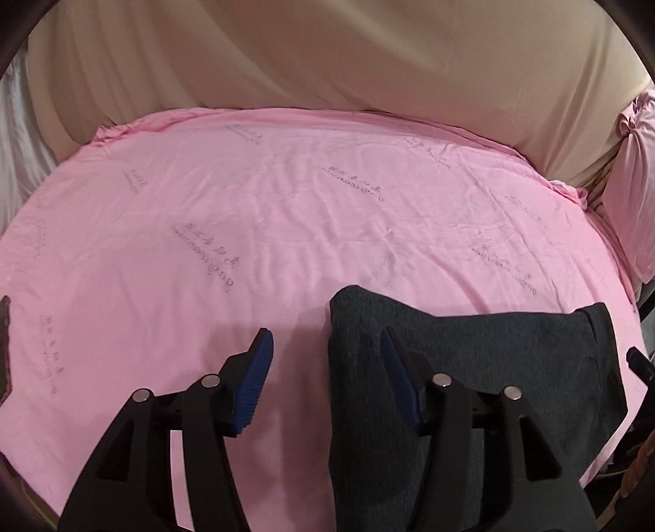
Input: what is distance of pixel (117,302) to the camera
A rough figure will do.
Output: 0.17 metres
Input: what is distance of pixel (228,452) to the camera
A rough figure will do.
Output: 0.12 metres
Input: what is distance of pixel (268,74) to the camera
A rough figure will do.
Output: 0.34 metres
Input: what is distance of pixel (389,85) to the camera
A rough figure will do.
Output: 0.35 metres
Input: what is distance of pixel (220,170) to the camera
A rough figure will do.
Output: 0.31 metres
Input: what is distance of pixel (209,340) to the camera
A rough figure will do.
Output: 0.17 metres
